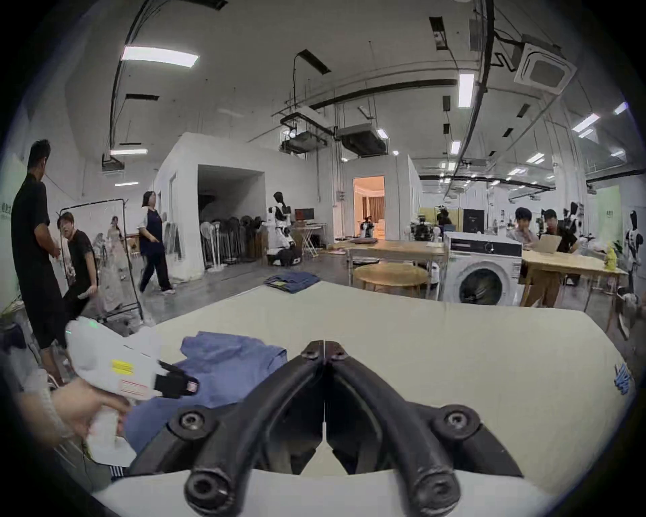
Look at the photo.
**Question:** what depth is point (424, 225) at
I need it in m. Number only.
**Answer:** 2.42

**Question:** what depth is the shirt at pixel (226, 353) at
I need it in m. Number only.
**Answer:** 0.48

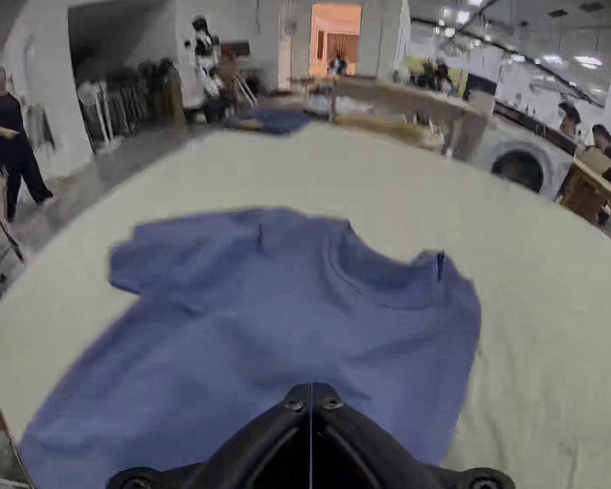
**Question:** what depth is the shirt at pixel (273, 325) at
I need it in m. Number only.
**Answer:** 0.25

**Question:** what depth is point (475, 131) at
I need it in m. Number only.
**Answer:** 1.08

